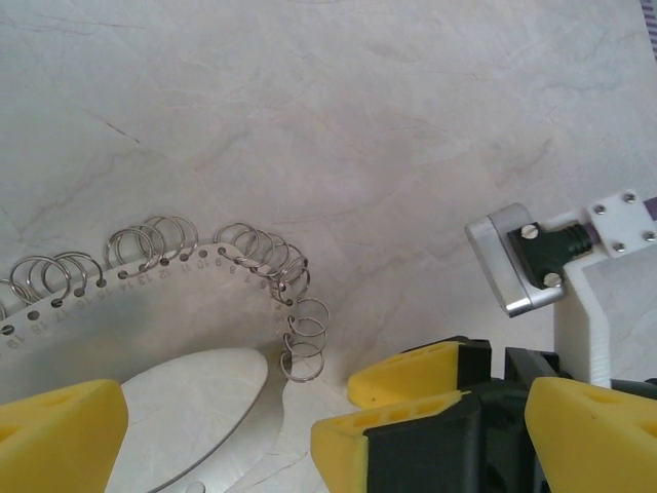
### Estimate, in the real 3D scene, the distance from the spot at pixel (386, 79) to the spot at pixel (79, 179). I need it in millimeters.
Roughly 208 mm

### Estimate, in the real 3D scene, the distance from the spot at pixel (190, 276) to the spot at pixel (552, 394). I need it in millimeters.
Roughly 168 mm

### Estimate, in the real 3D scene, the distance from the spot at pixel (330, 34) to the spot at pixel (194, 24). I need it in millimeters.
Roughly 91 mm

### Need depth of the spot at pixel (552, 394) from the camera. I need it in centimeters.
Roughly 8.4 cm

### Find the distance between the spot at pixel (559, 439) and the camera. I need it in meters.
Roughly 0.082 m

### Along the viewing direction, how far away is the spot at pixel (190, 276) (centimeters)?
Roughly 20.5 cm

